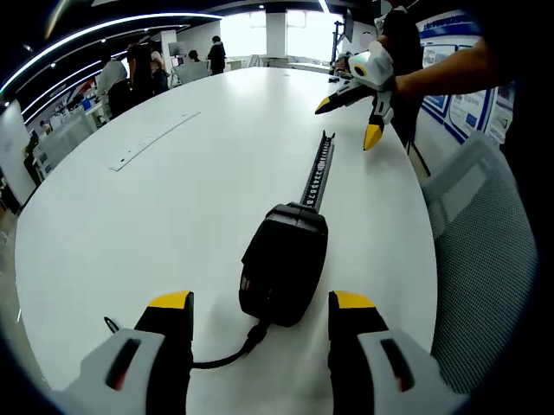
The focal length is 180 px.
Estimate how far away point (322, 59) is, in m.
3.569
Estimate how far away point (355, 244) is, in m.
0.183
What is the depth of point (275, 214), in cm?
10.3
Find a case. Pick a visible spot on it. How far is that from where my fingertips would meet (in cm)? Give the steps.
Where the fingertips would meet: pixel (275, 296), depth: about 11.6 cm
Case: pixel (286, 264), depth: about 8.9 cm
Forward = object depth - fingertip depth = 8.9 - 11.6 = -2.7 cm
Right of the fingertips: about 0.5 cm
Down from the fingertips: about -3.1 cm
Straight-line distance = sqrt(forward^2 + right^2 + down^2) = sqrt((-2.7)^2 + 0.5^2 + (-3.1)^2) = 4.1 cm
